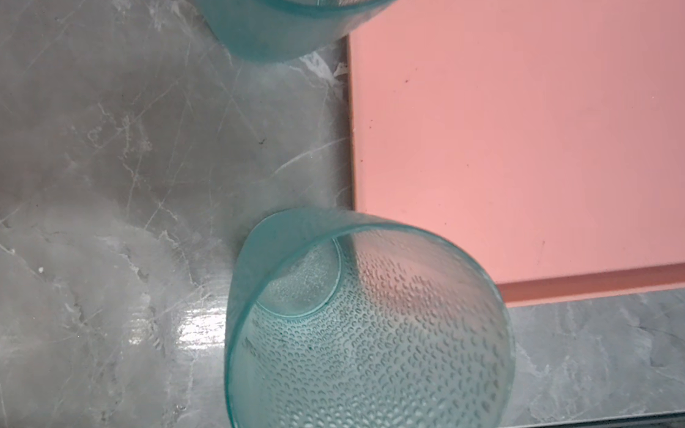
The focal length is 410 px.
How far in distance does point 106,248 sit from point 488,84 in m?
0.21

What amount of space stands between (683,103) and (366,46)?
0.565 feet

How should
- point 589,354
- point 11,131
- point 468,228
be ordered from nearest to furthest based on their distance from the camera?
point 11,131
point 468,228
point 589,354

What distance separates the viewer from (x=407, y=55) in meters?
0.22

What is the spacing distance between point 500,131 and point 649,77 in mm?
81

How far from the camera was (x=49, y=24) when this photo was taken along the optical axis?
17.0 cm

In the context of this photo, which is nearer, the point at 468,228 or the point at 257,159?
the point at 257,159

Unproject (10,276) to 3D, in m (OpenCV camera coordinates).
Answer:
(-0.170, 0.030, 0.176)

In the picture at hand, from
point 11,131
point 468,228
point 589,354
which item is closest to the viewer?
point 11,131

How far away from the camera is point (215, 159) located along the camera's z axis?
202 mm

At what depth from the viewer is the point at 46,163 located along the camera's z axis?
0.577 ft

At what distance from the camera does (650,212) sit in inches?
10.83

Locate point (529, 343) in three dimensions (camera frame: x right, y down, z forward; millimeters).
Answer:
(102, 71, 269)

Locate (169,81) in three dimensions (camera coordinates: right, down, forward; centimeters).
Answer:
(-8.5, -6.1, 19.0)

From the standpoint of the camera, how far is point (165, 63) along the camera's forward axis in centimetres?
18.9

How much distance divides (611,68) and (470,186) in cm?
8.9

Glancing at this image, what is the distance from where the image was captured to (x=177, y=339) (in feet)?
0.68

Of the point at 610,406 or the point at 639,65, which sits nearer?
the point at 639,65

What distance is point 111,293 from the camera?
0.19 m

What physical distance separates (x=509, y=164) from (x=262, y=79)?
136 mm

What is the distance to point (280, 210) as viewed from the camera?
8.42 inches

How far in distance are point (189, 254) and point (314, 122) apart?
9.1 cm

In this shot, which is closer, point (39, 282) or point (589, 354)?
point (39, 282)
